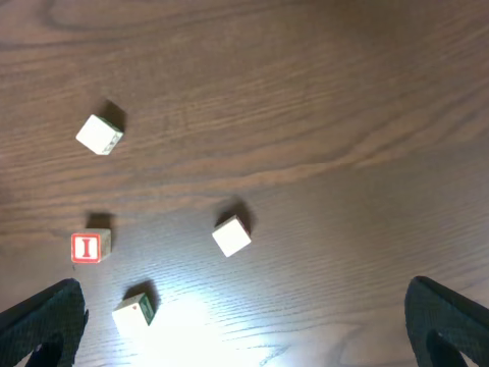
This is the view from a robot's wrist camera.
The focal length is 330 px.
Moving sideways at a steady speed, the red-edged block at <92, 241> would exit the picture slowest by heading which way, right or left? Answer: right
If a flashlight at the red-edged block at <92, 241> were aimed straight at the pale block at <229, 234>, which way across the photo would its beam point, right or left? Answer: right
